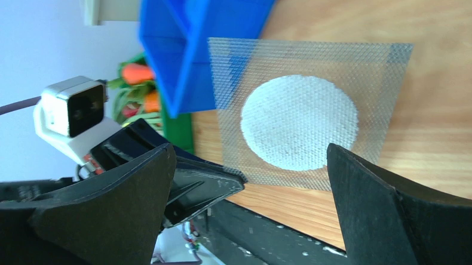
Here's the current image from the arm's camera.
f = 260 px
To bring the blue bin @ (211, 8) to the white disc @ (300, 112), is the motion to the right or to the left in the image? Right
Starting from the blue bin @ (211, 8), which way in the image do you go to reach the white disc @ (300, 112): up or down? Down
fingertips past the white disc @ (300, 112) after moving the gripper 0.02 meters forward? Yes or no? No
